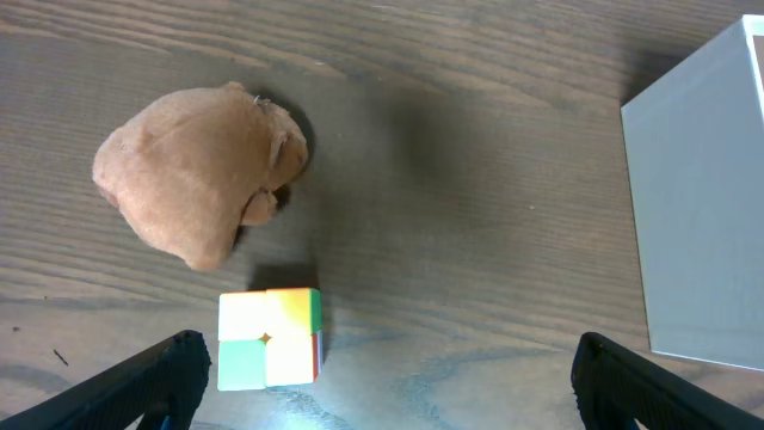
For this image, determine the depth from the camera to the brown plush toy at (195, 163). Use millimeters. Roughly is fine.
Around 190 mm.

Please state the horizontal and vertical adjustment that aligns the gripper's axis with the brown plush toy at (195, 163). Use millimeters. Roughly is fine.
Left 93 mm and up 12 mm.

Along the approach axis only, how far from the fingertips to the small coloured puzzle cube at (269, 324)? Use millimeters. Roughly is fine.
Around 88 mm.

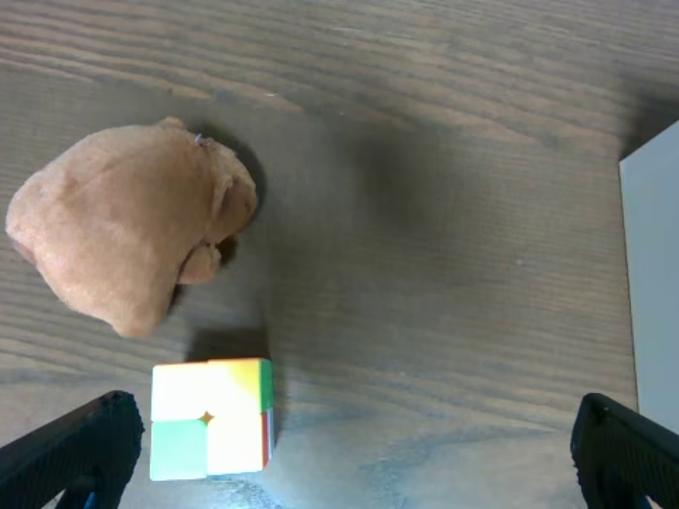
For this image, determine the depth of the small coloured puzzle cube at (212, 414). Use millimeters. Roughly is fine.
Around 205 mm.

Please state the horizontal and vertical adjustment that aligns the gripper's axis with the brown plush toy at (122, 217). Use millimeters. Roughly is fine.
Left 96 mm and up 2 mm.

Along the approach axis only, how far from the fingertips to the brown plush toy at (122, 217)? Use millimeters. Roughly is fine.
Around 110 mm.

